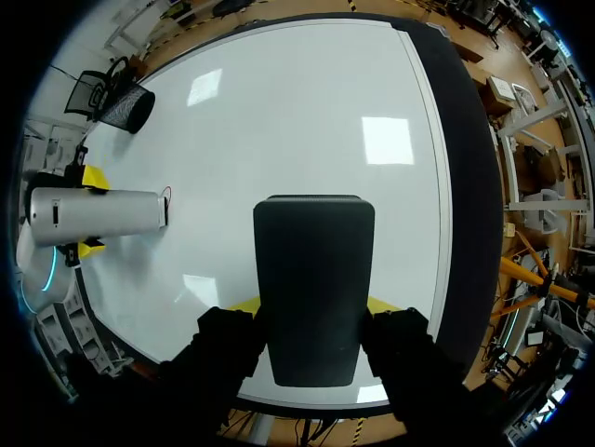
How far is pixel [408, 213] from where the picture was taken?
17.6 centimetres
Can you tell how far pixel [310, 321] is from the camera?
8.4 centimetres
What is the direct line distance between pixel [237, 122] and pixel [408, 213]?
20.8 centimetres
How far does the camera sit from pixel [362, 272]?
8.1 centimetres
How far is pixel [461, 278] to pixel [310, 321]?
20.0 centimetres
How far does pixel [301, 133] sit from pixel [178, 168]?
16.2 centimetres
Tell me how far into the scene pixel [461, 278] sits, measured from the camera.
17.2 centimetres
Guess how far pixel [178, 168] is from the lens.
20.2 centimetres
